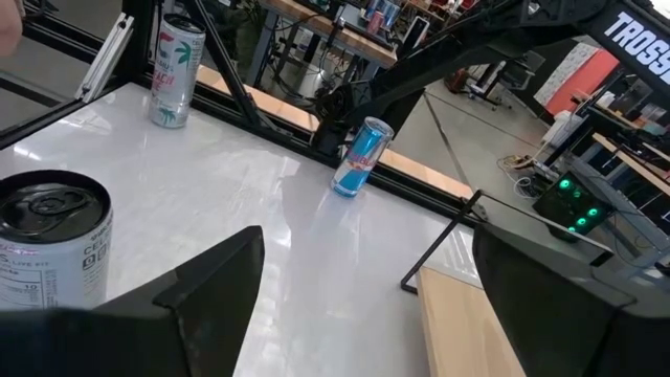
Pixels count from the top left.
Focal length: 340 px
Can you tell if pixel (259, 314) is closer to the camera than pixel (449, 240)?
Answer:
Yep
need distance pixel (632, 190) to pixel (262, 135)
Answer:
Somewhere around 3.880 m.
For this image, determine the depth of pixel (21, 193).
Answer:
0.177 m from the camera.
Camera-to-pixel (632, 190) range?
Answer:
Somewhere near 3.145 m.
